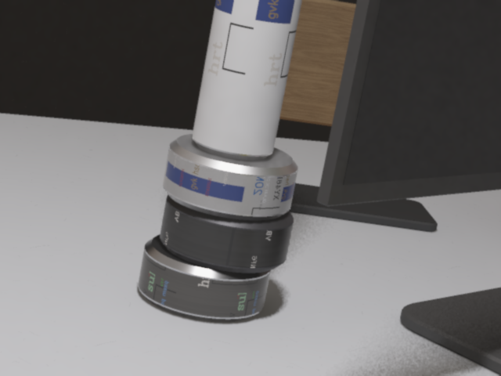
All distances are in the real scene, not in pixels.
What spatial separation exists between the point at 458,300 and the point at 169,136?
0.452 m

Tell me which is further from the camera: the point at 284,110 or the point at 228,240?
the point at 284,110

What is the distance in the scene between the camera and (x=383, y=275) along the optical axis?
1.068 meters

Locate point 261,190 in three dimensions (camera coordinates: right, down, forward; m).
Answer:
(0.007, 0.002, 0.884)

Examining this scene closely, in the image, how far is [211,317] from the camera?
0.900 metres

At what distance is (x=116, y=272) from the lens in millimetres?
964

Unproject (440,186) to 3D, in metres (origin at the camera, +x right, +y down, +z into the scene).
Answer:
(0.109, -0.001, 0.811)

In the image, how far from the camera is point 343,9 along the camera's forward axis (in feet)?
7.997

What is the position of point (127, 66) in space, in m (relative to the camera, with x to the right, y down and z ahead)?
(-0.357, -0.352, 4.077)

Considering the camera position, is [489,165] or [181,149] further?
[181,149]

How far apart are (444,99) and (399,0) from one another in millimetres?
78

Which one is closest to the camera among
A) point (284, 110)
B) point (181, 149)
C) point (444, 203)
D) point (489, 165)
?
point (489, 165)

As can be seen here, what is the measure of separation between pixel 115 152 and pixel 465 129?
20.86 inches

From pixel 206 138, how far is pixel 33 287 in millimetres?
148

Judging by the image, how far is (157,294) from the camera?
35.67 inches

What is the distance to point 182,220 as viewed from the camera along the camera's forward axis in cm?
89.7

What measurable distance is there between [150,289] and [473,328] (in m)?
0.223

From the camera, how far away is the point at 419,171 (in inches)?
31.19

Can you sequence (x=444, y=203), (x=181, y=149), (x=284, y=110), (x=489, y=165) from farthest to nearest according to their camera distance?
(x=284, y=110), (x=444, y=203), (x=181, y=149), (x=489, y=165)

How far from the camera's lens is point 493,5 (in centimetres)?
79.2

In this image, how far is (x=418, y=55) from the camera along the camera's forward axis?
2.488 ft

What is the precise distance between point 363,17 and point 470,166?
0.147m
